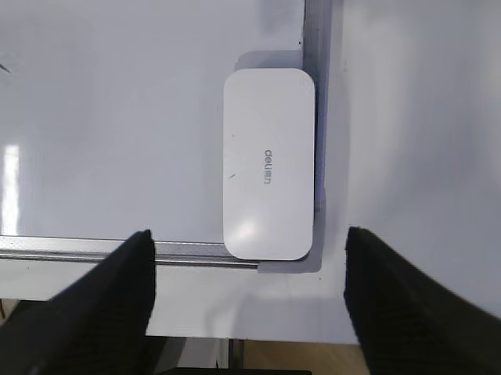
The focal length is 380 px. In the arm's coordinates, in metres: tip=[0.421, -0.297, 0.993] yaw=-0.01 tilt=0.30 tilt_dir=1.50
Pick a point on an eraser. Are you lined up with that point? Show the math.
Eraser: at (269, 164)
Spot straight below the gripper: (241, 185)
Gap right in the picture: about 0.019 m
Gap up in the picture: about 0.014 m
Picture right, in the arm's axes = (cos(yaw), sin(yaw)) = (cos(-0.01), sin(-0.01)) = (1.000, -0.010)
Picture up, in the arm's axes = (-sin(yaw), cos(yaw)) = (0.010, 1.000)
Move = gap right * picture right + gap up * picture up = 0.019 * (1.000, -0.010) + 0.014 * (0.010, 1.000) = (0.019, 0.014) m
New position = tip + move = (0.421, -0.297) + (0.019, 0.014) = (0.440, -0.283) m
Distance to move = sqrt(0.019^2 + 0.014^2) = 0.024 m
Lined up (within 0.02 m)? 0.024 >= 0.02, so no
